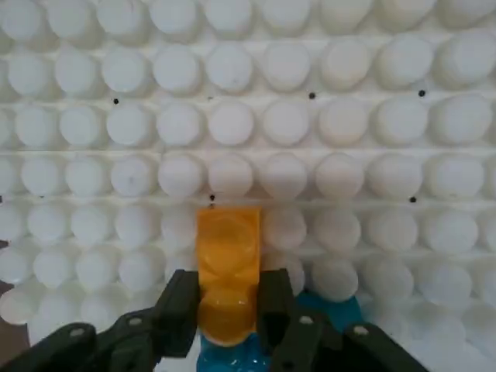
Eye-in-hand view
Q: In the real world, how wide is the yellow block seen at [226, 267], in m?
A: ~0.026 m
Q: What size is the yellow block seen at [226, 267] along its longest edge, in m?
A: ~0.058 m
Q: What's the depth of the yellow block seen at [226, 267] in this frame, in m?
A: ~0.127 m
